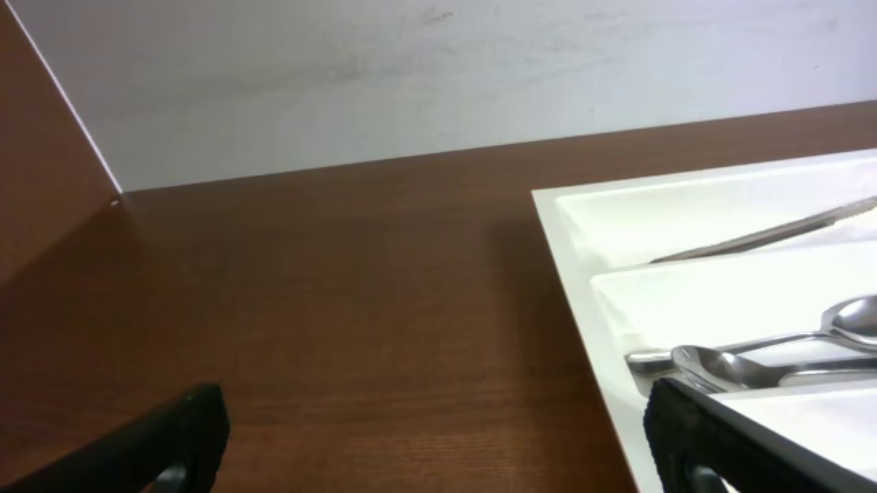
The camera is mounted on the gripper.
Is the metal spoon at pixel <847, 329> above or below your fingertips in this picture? Above.
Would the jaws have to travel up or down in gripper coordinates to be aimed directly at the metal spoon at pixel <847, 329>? Down.
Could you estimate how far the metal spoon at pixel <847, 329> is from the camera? 27.7 cm.
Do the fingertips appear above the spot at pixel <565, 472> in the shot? Yes.
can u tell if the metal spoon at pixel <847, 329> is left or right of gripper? Right.
